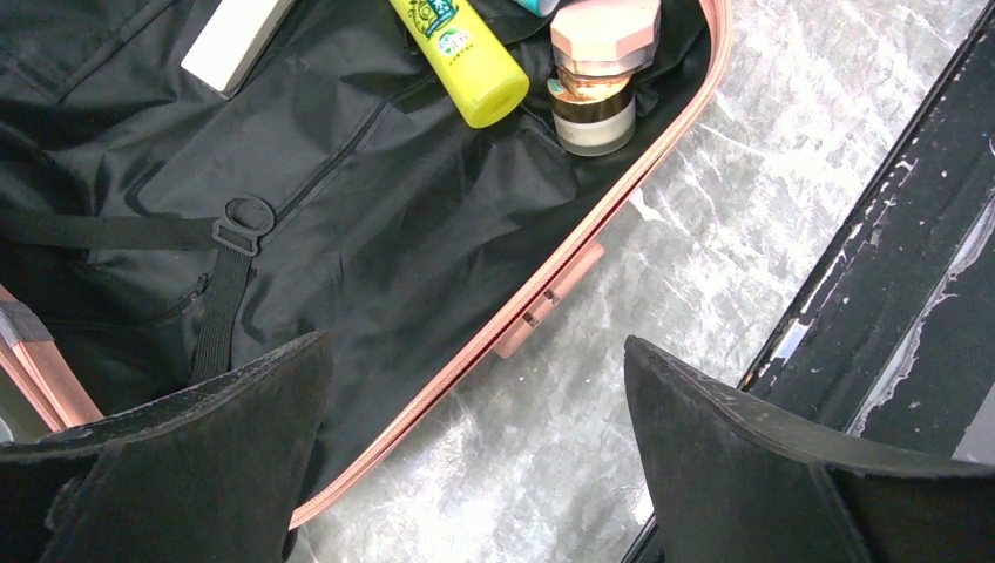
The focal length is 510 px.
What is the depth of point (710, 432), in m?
0.089
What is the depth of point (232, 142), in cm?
38.6
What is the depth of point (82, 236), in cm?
35.2
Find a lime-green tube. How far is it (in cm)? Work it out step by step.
Position in the image: (485, 81)
Edge pixels: (433, 67), (491, 31)
Size in pixels = sqrt((491 - 433)^2 + (67 - 31)^2) = 68 px
Physical size: about 4.4 cm
Distance = focal length * physical size / size in pixels = 510 * 4.4 / 68 = 33.0 cm
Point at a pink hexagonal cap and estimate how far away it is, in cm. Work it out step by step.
Position in the image: (602, 29)
Edge pixels: (552, 30), (656, 30)
Size in pixels = 656 - 552 = 104 px
Physical size: about 6.3 cm
Distance = focal length * physical size / size in pixels = 510 * 6.3 / 104 = 30.9 cm
